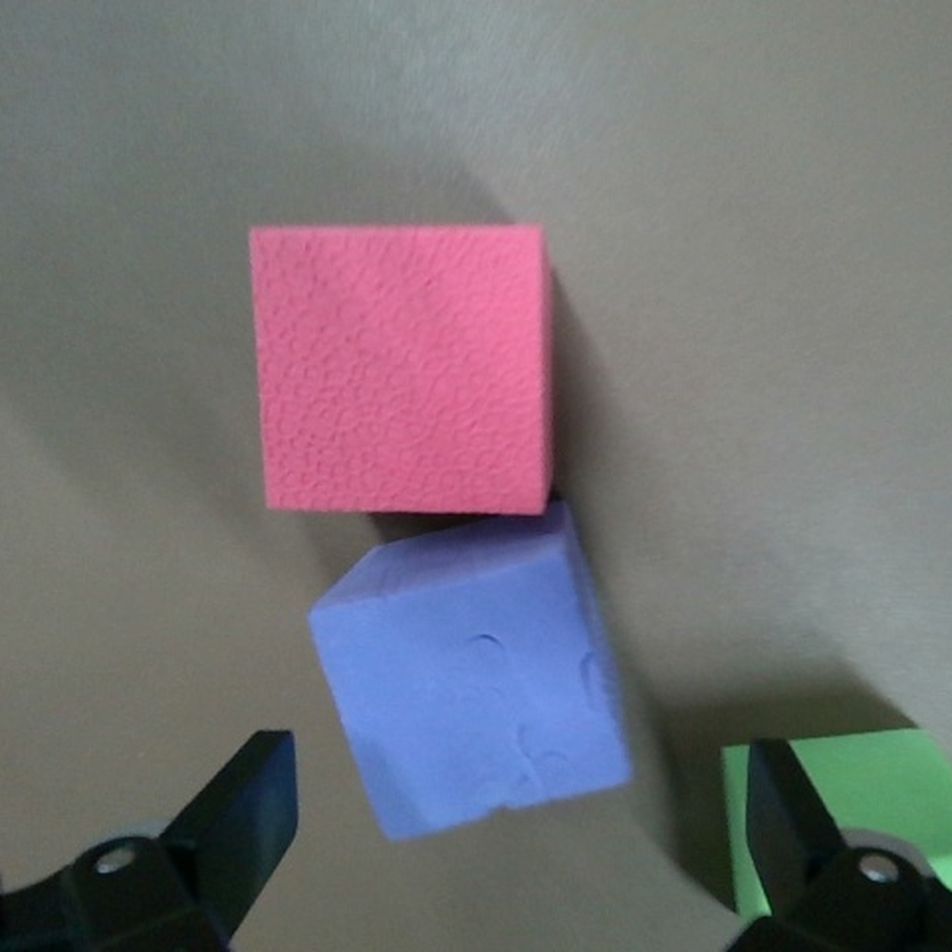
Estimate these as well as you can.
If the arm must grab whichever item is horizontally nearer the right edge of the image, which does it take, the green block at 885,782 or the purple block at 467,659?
The green block
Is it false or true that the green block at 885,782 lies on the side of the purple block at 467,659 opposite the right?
False
